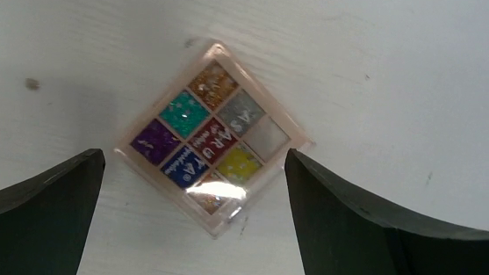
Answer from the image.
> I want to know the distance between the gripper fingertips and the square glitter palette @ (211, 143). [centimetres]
~2.0 cm
